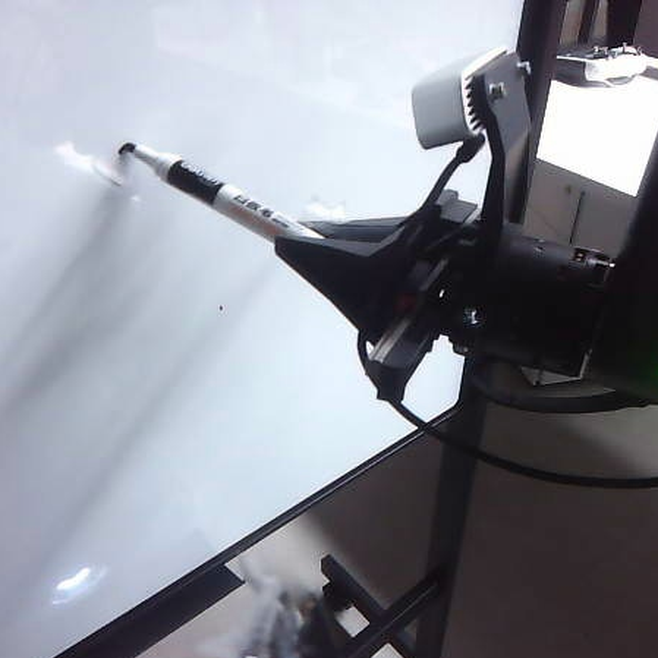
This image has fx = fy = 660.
- gap fingertips the whiteboard at (25,368) (cm): 32.9
- gap fingertips the marker pen at (220,194) (cm): 27.1
